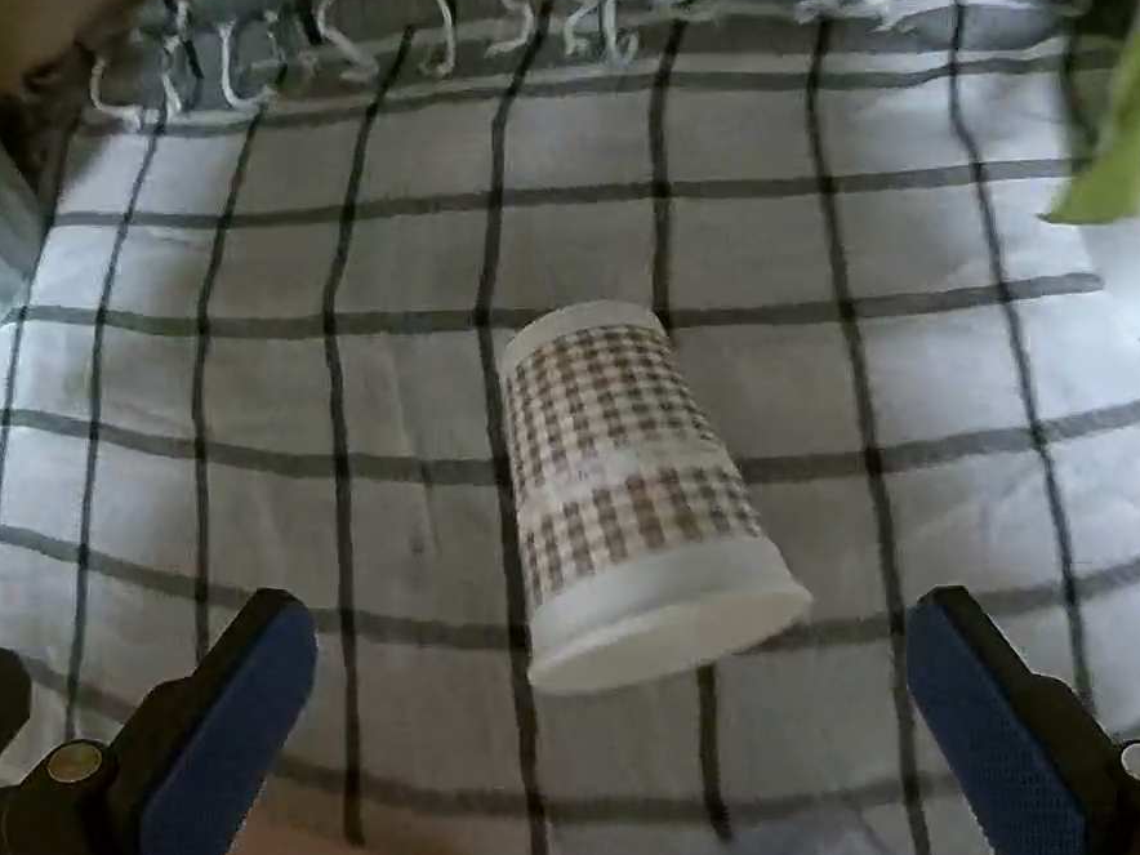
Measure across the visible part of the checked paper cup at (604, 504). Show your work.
Actual size: about 5.8 cm
Edges: (521, 550), (721, 441)
Apparent size = sqrt((721 - 521)^2 + (550 - 441)^2) = 228 px
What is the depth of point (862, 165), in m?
0.286
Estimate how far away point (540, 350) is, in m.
0.223
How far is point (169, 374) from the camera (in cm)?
28.3
